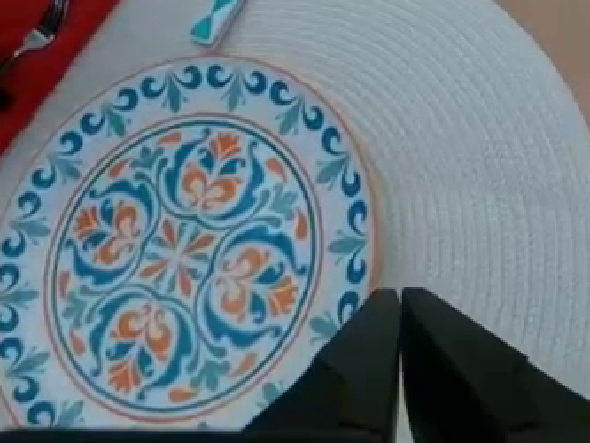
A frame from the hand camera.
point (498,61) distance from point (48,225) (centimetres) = 24.5
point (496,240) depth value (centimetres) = 23.5
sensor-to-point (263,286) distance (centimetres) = 26.3
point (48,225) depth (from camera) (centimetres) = 31.5
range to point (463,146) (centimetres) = 25.3
